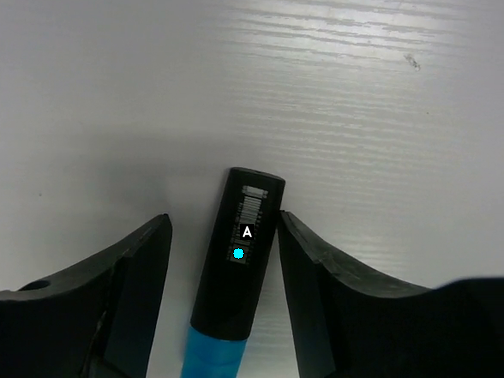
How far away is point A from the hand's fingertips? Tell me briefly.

About 1.8 centimeters straight-line.

